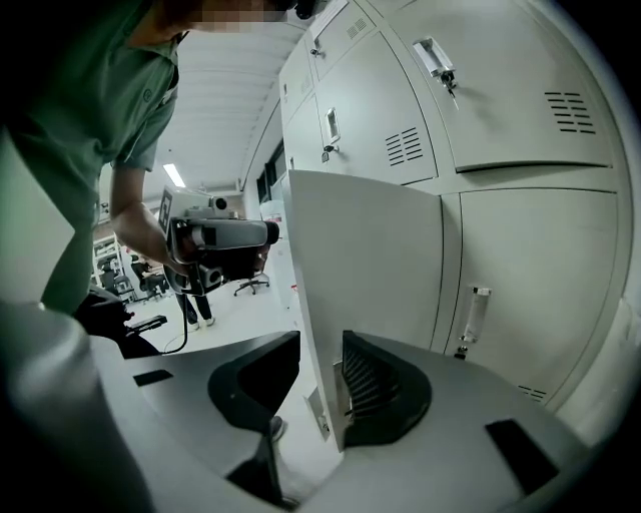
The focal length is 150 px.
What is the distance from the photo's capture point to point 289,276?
180.0 cm

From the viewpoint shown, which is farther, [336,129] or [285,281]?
[285,281]

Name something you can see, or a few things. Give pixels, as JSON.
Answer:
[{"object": "closed doors", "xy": [521, 90]}]

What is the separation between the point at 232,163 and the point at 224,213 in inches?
157.34

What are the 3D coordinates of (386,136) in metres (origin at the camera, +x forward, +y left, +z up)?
(0.238, -0.128, 0.241)

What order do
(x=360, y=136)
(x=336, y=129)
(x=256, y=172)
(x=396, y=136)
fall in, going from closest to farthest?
1. (x=396, y=136)
2. (x=360, y=136)
3. (x=336, y=129)
4. (x=256, y=172)

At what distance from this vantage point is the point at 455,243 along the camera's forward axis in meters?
0.194

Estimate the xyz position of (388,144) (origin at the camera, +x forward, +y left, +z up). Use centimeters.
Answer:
(24.2, -13.1, 22.4)

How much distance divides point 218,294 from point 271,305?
1.487 metres

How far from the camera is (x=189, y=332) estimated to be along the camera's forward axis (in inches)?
54.61

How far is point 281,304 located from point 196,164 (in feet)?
11.594

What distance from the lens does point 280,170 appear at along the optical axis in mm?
2673

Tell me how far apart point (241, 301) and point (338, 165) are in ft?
8.117

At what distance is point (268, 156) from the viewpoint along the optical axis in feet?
8.755

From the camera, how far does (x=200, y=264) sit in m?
0.180

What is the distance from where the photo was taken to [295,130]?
20.01 inches

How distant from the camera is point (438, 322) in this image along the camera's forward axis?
231 mm

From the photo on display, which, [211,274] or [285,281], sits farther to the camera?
[285,281]
